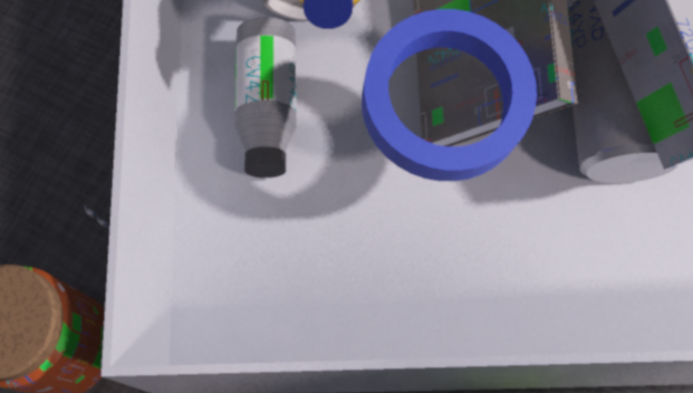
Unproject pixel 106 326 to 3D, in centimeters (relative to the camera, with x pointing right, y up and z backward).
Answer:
(-14.0, -7.6, -50.8)

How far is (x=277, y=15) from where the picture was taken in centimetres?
69.5

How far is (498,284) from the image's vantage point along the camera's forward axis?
612 mm

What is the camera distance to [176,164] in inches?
26.12

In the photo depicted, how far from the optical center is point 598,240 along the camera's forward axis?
0.615 m

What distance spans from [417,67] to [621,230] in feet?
0.601

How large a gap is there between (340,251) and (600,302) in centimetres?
18.0

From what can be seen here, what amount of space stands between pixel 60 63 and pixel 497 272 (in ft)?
1.257

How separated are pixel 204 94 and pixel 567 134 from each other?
0.273m

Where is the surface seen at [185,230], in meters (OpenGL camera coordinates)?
(-0.119, -0.025, -0.646)

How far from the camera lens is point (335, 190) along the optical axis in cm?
64.5

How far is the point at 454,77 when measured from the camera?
0.619 m

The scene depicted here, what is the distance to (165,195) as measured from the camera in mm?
631

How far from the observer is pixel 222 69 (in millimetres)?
685

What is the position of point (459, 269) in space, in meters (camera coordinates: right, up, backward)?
(0.078, -0.051, -0.618)

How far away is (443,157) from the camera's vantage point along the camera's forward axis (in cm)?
53.0
